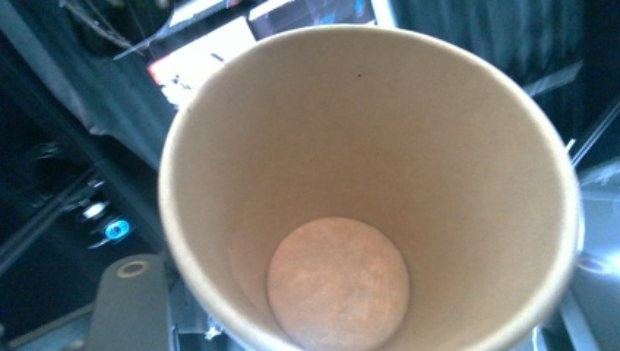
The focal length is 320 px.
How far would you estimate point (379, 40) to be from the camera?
3.54 inches

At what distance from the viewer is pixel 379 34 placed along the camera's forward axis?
0.089 m

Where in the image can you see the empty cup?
[366, 146]
